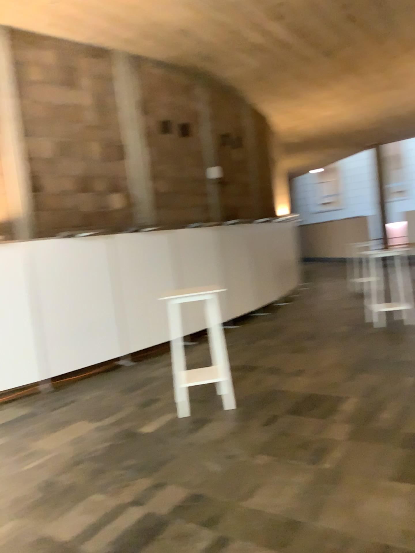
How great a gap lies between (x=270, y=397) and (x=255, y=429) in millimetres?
713

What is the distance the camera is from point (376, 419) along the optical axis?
3756mm

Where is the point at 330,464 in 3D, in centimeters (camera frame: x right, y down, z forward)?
(85, 133, 312)

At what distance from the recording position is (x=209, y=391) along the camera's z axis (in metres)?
4.91

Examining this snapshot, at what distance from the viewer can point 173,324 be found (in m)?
4.23

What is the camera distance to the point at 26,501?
10.3 feet

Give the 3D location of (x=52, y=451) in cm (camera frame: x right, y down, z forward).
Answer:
(-131, 154, 388)

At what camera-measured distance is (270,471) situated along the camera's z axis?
10.3 ft

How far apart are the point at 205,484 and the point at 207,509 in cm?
29

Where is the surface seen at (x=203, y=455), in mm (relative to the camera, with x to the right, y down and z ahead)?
(-25, 1406, 3461)

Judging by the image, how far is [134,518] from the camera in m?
2.78

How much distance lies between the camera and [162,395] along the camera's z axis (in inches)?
196

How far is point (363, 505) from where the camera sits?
104 inches

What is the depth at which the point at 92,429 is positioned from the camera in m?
4.23
